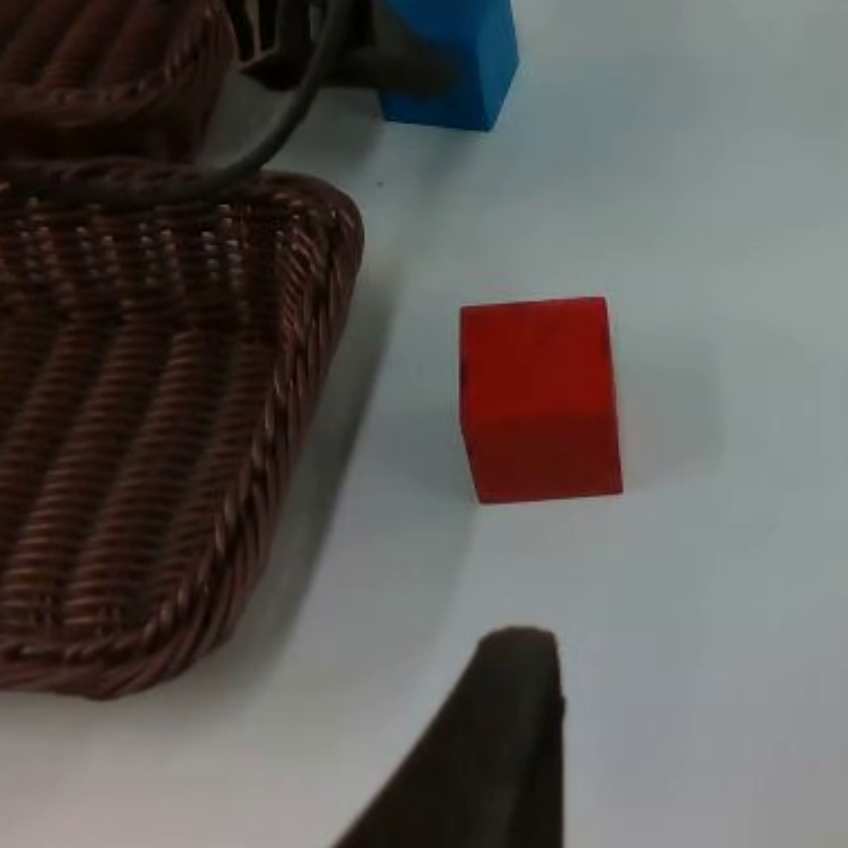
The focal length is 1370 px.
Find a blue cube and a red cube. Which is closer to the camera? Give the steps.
Blue cube: at (455, 39), depth ≈ 55.4 cm
Red cube: at (538, 397), depth ≈ 43.3 cm
Comparison: 43.3 < 55.4
Answer: red cube
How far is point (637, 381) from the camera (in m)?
0.498
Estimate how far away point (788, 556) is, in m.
0.448
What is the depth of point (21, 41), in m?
0.620
